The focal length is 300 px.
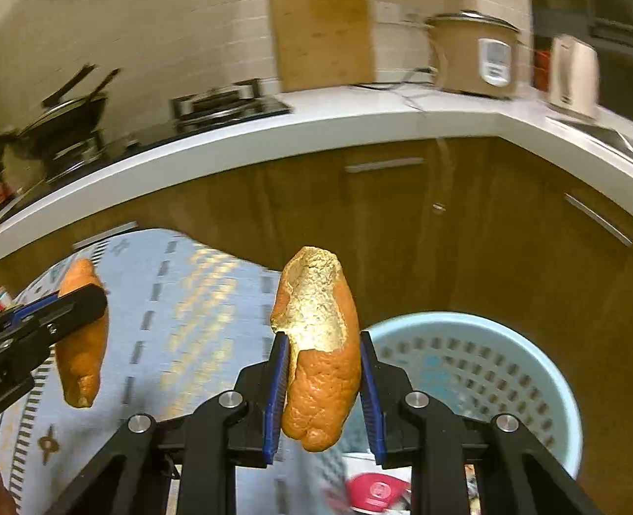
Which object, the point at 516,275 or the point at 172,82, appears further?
the point at 172,82

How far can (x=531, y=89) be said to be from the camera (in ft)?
2.61

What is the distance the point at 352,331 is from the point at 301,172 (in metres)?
0.41

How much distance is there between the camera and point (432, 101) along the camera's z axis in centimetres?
52.1

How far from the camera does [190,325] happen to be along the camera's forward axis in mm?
257

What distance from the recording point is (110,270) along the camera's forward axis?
0.35 m

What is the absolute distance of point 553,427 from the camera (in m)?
0.19

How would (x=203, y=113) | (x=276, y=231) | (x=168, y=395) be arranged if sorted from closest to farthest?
(x=168, y=395), (x=276, y=231), (x=203, y=113)

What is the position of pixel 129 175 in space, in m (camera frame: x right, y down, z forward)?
(-0.284, -0.127, 0.385)

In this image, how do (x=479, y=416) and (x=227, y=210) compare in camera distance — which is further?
(x=227, y=210)

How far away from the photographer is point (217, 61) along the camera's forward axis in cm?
77.7

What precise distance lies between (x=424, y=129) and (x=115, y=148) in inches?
24.56

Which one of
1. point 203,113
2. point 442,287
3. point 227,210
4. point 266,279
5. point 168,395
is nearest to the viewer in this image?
point 168,395

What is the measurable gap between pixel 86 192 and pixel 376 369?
0.50m

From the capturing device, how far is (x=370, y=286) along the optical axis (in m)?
0.66

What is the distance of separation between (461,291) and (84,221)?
0.87 metres

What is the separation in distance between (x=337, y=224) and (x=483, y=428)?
1.622ft

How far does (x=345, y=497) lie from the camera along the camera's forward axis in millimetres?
276

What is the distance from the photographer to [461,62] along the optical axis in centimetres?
58.6

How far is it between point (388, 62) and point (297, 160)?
0.74 meters

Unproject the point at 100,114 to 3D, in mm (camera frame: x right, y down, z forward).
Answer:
(-557, -374, 569)

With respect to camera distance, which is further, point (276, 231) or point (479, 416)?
point (276, 231)

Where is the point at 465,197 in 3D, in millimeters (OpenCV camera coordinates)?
(312, -128, 575)
